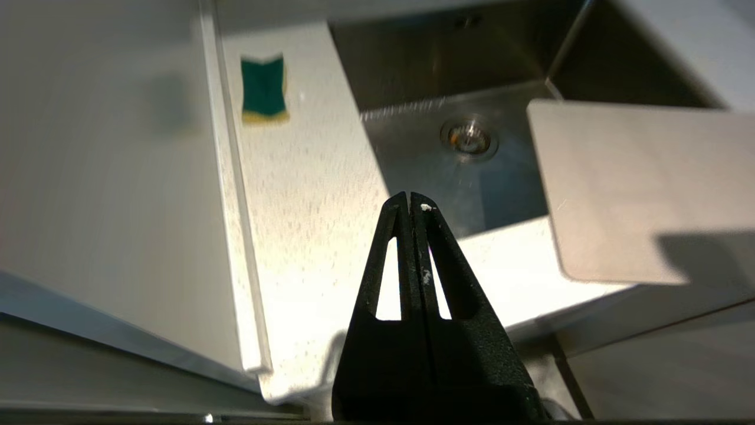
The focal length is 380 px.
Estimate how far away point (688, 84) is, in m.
0.569
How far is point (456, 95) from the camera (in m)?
0.809
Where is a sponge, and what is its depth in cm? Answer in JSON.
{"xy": [263, 74], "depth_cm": 48.4}
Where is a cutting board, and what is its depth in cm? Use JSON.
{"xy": [649, 167], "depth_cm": 48.0}
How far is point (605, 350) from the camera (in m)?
0.822
